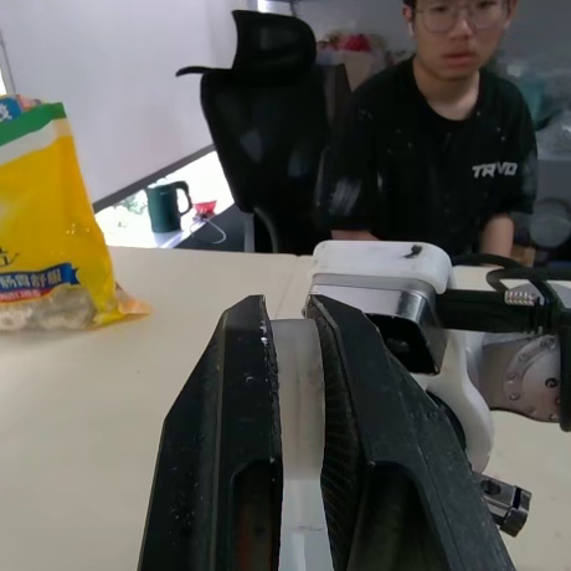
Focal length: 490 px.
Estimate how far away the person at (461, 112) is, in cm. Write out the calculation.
Physical span ≈ 37.7 cm
Endpoints: (351, 95), (534, 124)
Span in the image = sqrt((534 - 351)^2 + (124 - 95)^2) = 185 px
Distance from the camera = focal length * physical span / span in the image = 490 * 37.7 / 185 = 99.9 cm
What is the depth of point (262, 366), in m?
0.071
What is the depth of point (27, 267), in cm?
53.3
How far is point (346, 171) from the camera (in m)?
0.967
